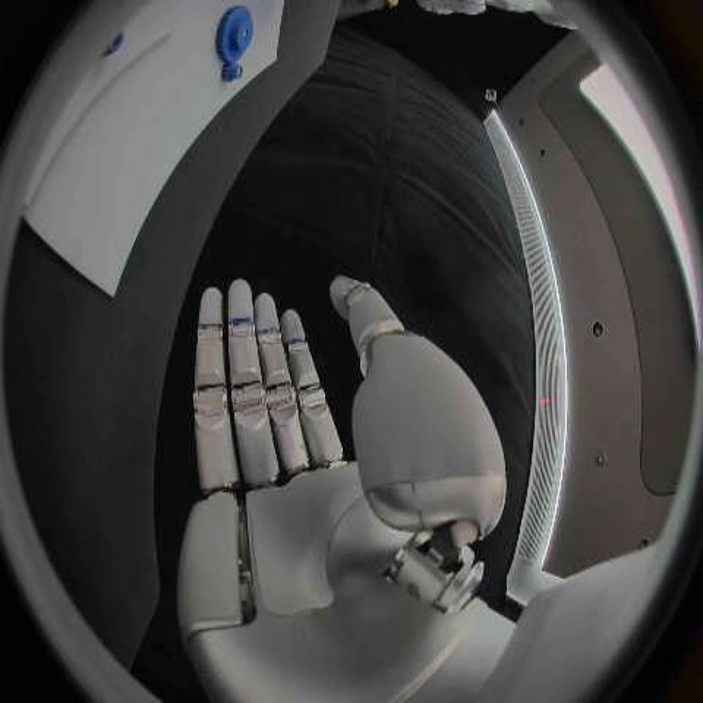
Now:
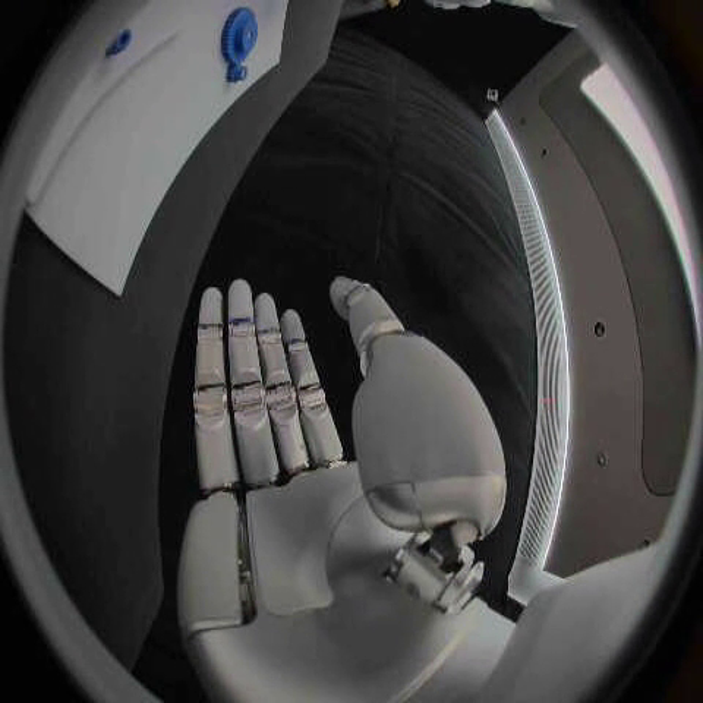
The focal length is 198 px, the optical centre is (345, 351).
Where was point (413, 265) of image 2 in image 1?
[412, 265]
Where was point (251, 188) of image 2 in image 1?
[248, 187]
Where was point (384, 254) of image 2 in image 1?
[382, 253]
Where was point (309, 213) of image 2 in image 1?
[307, 212]
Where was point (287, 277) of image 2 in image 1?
[285, 277]
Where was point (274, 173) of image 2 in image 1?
[272, 172]
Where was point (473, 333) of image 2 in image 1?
[472, 333]
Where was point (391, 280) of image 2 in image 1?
[390, 280]
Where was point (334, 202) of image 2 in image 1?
[332, 202]
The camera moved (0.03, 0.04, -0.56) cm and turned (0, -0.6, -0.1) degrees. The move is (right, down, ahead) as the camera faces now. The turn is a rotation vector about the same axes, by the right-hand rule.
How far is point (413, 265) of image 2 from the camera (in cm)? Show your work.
In image 1: (412, 265)
Lens distortion: too large to triangulate
Depth ≈ 72.6 cm
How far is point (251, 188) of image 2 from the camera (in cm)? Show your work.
In image 1: (248, 187)
Lens distortion: too large to triangulate
Depth ≈ 54.5 cm
